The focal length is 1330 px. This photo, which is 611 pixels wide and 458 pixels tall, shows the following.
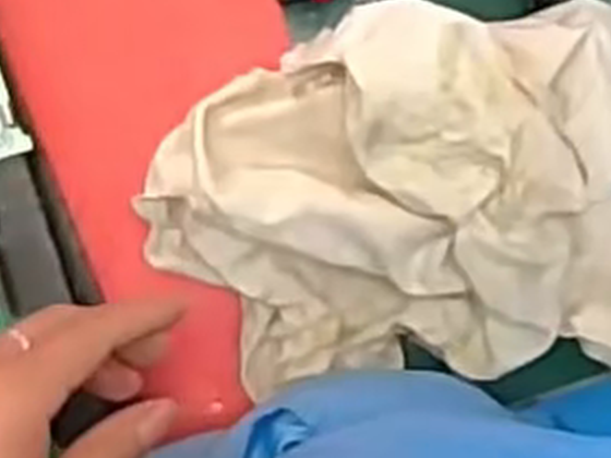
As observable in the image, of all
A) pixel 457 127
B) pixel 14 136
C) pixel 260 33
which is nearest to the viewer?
pixel 457 127

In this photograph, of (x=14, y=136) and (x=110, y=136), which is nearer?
(x=14, y=136)

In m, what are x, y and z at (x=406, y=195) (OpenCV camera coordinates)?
(0.043, -0.014, 0.565)

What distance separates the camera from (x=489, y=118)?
0.526 meters

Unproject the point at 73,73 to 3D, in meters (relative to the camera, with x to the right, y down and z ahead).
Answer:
(-0.116, -0.079, 0.682)

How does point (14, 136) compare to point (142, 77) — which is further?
point (142, 77)

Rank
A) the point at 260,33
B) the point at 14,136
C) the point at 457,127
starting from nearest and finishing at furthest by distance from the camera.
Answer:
the point at 457,127, the point at 14,136, the point at 260,33

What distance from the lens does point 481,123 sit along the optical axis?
0.526 m

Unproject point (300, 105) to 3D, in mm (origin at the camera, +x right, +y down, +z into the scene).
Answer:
(-2, -53, 575)

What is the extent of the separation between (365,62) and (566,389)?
232 millimetres

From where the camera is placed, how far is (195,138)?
1.906ft

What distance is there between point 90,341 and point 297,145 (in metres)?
0.161

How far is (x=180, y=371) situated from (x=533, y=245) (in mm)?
183

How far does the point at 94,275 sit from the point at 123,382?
13.4cm

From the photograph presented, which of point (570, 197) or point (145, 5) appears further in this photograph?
point (145, 5)

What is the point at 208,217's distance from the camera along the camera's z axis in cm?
59.2

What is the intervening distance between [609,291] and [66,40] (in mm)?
299

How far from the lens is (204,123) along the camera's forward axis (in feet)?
1.907

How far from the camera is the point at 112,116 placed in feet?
2.221

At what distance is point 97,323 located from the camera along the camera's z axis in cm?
45.9

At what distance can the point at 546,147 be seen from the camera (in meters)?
0.540

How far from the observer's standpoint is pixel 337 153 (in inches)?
22.72

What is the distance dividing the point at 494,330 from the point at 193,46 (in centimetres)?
20.2
